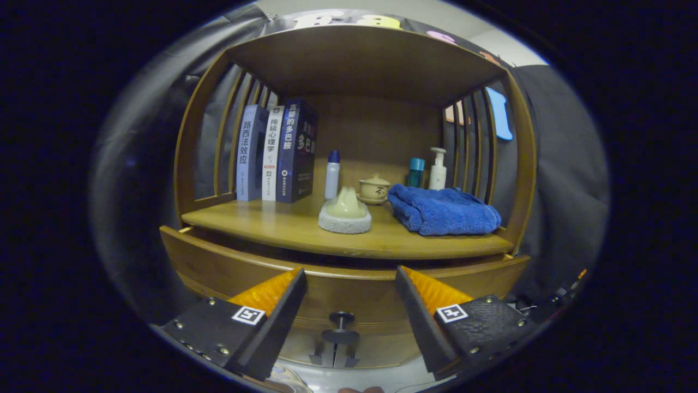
### How far does the point at (334, 256) lie from the point of view of this shot?
Seen from the camera, the point at (334, 256) lies at a depth of 0.194 m.

### How far does the point at (271, 161) lie from the point of view of this shot?
Seen from the camera, the point at (271, 161) lies at a depth of 0.360 m.

### How far does the point at (386, 185) lie from the point of view of this shot?
Seen from the camera, the point at (386, 185) lies at a depth of 0.415 m.

